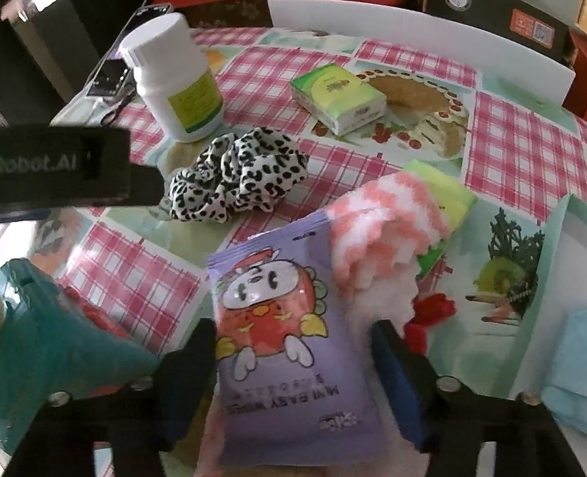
What's the depth to the surface at (508, 255)?
(1) 54.0 centimetres
(2) 35.2 centimetres
(3) 23.0 centimetres
(4) 15.0 centimetres
=> (4)
Estimate the real-world distance between the pink-and-white fluffy cloth at pixel (380, 222) and the surface at (356, 28).
(1) 7.0 centimetres
(2) 66.7 centimetres
(3) 14.9 centimetres
(4) 31.5 centimetres
=> (4)
In the actual world, the surface at (413, 292) is how far from the surface at (508, 255)?
(1) 1.9 centimetres
(2) 4.0 centimetres
(3) 8.5 centimetres
=> (3)
